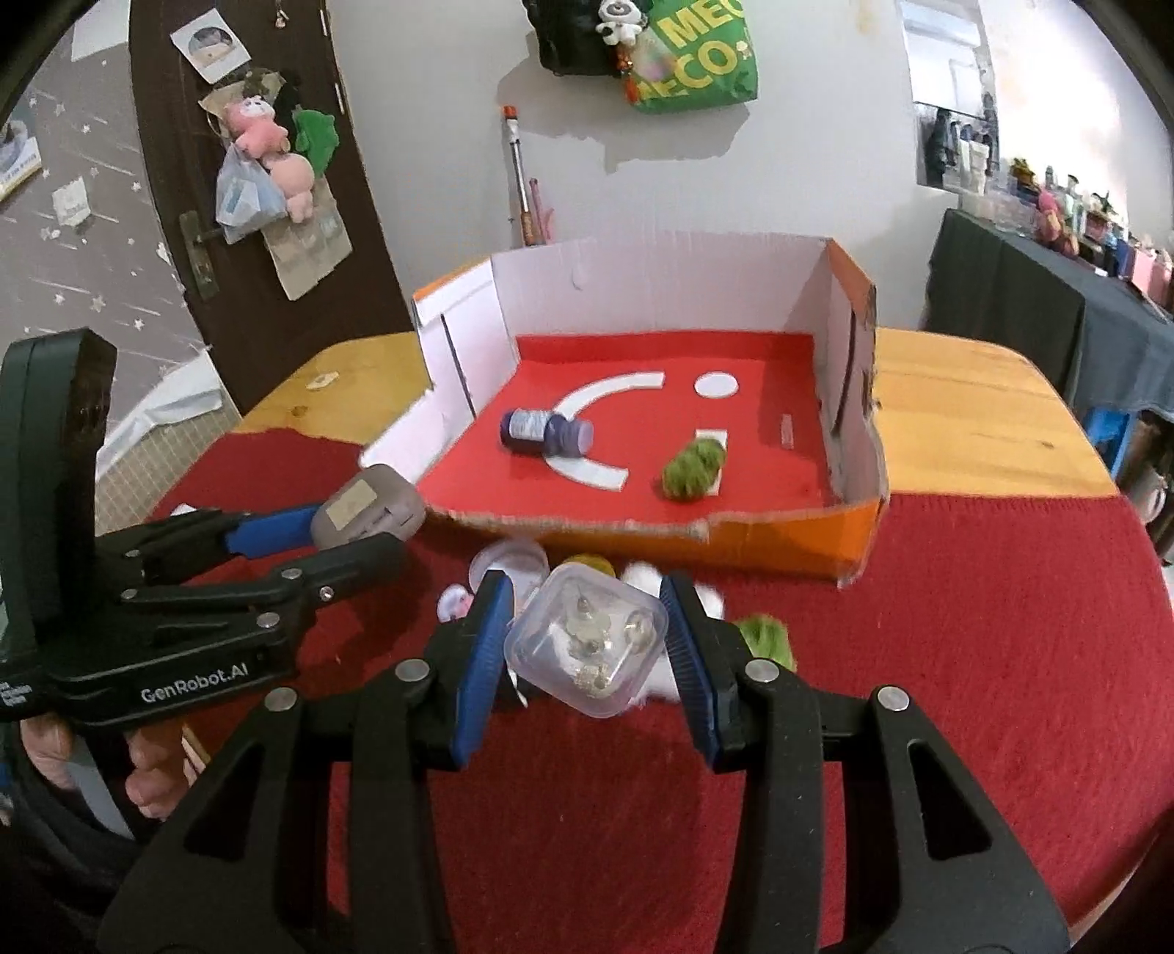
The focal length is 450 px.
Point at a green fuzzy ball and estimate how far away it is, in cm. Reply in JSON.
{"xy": [695, 470], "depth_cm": 22.8}
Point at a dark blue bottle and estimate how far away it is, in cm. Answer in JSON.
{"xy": [546, 430], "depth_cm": 28.1}
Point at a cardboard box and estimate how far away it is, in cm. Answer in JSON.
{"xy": [855, 514], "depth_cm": 15.3}
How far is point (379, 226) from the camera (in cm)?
139.9
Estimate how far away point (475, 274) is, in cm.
33.7
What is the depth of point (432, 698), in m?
0.069
